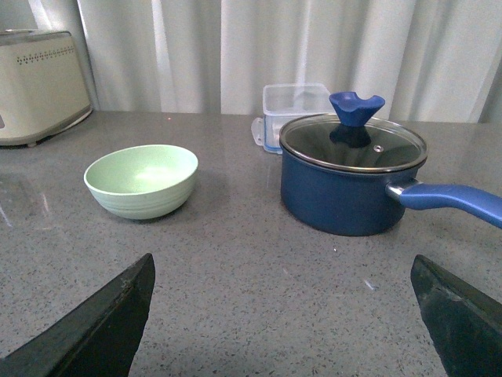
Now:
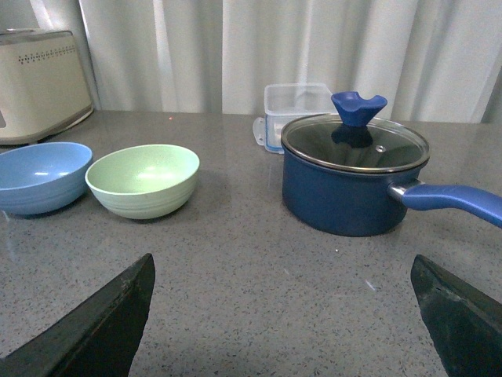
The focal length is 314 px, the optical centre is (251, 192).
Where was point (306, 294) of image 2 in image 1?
[304, 293]
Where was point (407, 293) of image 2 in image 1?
[405, 292]
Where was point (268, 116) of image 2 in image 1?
[267, 116]
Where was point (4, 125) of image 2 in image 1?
[3, 125]
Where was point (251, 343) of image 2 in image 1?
[249, 342]
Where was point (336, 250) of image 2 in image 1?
[335, 250]
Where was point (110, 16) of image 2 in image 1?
[109, 16]
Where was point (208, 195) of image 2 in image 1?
[206, 195]
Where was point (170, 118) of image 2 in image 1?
[169, 118]
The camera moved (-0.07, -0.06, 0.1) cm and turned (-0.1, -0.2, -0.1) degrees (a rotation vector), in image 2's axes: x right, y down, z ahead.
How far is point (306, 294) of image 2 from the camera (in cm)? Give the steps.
Match in image 1: (304, 293)
Lens distortion: small
Corrected for the turn = (304, 293) rotated by (0.1, 0.2, 0.1) degrees = (305, 293)
Shift in x = 305 - 306 = -1 px, too small to triangulate
Depth by eye: about 28.1 cm
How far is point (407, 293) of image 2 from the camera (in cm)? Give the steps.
Match in image 1: (405, 292)
Lens distortion: small
Corrected for the turn = (405, 292) rotated by (0.1, 0.2, 0.1) degrees = (406, 292)
Shift in x = 406 - 407 = -1 px, too small to triangulate
Depth by eye: about 28.2 cm
